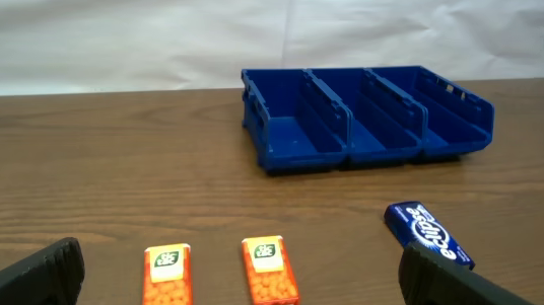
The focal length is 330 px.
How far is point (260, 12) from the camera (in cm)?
56.2
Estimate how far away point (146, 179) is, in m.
0.39
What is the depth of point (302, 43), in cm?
60.3
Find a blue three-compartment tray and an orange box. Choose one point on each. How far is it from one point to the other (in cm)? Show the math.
Blue three-compartment tray: pixel (333, 119), depth ~ 40.1 cm
Orange box: pixel (269, 273), depth ~ 27.3 cm
Gap in the image plane ~ 16.4 cm
Depth gap = 40.1 - 27.3 = 12.8 cm
Straight-line distance = sqrt(gap in the image plane**2 + depth gap**2) = sqrt(16.4**2 + 12.8**2) = 20.8 cm
